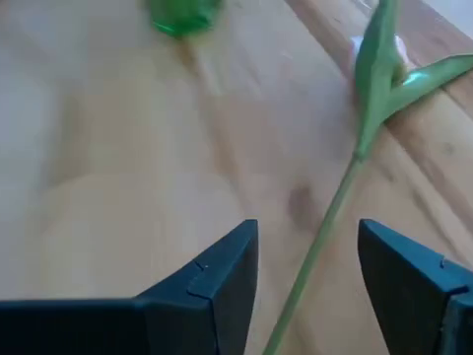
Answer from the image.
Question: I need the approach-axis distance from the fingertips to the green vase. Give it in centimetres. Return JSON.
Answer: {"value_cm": 19.8}

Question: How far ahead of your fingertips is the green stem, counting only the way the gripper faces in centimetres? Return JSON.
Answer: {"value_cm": 4.7}

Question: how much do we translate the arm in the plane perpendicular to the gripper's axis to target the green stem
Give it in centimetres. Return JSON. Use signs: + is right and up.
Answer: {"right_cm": 0.9, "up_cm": -3.0}

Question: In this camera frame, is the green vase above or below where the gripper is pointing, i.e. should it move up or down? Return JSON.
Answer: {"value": "up"}

